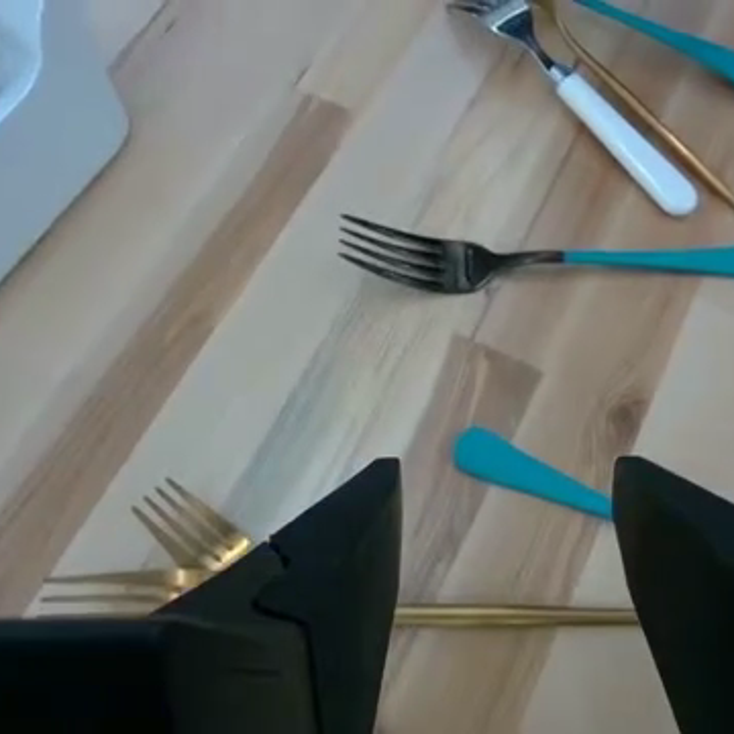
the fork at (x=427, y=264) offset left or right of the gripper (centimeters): left by 2.0
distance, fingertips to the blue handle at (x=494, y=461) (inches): 5.7
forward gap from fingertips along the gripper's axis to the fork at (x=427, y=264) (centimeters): 18.6
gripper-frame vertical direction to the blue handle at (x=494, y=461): down
